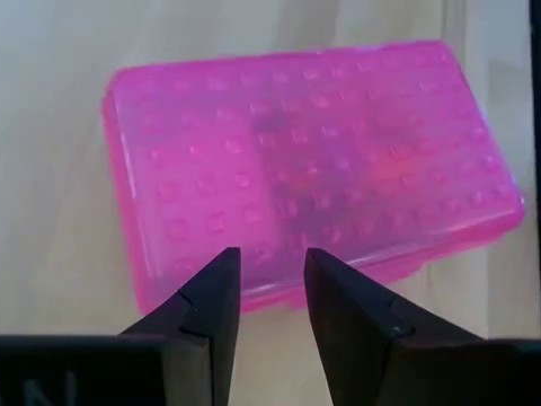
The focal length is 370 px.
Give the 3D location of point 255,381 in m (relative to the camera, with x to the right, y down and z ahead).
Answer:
(-0.009, 0.101, 0.204)

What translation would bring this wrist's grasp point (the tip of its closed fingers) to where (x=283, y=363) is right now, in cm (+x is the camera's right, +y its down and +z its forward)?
(0.7, 7.3, 10.2)

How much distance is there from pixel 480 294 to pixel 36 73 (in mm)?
330

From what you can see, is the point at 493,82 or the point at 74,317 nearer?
the point at 74,317

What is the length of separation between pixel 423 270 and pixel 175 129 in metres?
0.189

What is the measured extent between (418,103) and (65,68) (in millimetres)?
215

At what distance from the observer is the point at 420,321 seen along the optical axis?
2.63 inches

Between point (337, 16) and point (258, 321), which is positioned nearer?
point (258, 321)

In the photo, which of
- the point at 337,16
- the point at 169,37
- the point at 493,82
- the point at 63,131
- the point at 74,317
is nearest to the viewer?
the point at 74,317

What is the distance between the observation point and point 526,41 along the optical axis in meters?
0.355

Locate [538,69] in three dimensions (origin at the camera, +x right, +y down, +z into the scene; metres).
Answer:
(0.239, -0.120, 0.348)

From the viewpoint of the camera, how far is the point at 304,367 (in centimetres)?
21.4

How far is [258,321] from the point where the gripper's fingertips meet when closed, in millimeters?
116

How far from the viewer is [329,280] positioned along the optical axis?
0.085 metres

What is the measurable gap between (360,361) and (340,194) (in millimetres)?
116

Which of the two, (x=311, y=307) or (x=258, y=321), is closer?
(x=311, y=307)

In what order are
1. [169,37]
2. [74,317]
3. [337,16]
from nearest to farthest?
1. [74,317]
2. [169,37]
3. [337,16]

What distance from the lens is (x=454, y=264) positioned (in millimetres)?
264

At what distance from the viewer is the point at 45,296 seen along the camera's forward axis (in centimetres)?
18.5

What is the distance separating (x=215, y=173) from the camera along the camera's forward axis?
167 mm

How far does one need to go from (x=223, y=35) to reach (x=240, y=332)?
0.205 meters

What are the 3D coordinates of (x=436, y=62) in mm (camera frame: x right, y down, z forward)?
(93, -79, 215)

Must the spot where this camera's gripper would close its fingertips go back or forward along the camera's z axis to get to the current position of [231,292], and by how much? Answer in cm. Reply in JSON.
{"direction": "back", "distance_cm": 2.7}

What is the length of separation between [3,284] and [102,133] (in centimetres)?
10.2

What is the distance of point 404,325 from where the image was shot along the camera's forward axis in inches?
2.58

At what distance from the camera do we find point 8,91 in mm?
209

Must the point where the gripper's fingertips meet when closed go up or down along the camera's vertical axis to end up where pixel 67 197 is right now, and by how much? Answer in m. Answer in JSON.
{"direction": "up", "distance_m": 0.023}
